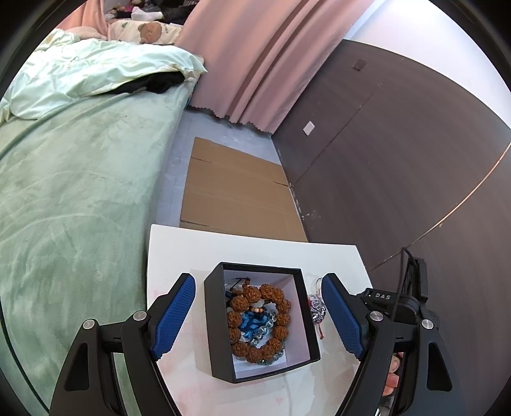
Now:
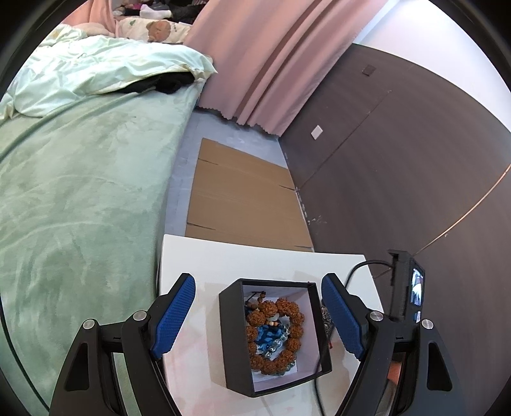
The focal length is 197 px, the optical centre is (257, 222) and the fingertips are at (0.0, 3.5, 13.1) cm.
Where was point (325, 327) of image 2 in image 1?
[315, 316]
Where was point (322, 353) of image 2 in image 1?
[310, 341]
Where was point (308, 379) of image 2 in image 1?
[295, 367]
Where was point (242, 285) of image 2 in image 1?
[224, 269]
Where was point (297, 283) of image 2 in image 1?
[281, 269]
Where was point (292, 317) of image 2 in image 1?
[277, 304]
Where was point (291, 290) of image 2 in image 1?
[276, 277]
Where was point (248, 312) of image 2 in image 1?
[232, 297]
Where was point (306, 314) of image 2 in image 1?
[292, 300]
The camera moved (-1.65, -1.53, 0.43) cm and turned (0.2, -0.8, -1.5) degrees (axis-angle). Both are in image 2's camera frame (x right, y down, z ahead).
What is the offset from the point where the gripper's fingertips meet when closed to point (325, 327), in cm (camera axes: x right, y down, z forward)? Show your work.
Same point in image 1: (315, 316)
Lens distortion: too large to triangulate
Depth ≈ 25.2 cm
Right of the camera ≈ 10.3 cm
Down from the camera ≈ 15.6 cm
From the fingertips = (right, down, depth) - fingertips = (10.3, 15.6, 25.2) - (0.0, 3.5, 13.1) = (10.3, 12.1, 12.1) cm
Between the fingers? no
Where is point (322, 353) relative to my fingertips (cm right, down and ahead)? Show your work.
Same point in image 1: (310, 341)
Lens distortion: too large to triangulate
Depth ≈ 18.0 cm
Right of the camera ≈ 7.5 cm
Down from the camera ≈ 14.9 cm
From the fingertips = (right, down, depth) - fingertips = (7.5, 14.9, 18.0) - (0.0, 3.5, 13.1) = (7.5, 11.4, 4.9) cm
Between the fingers? no
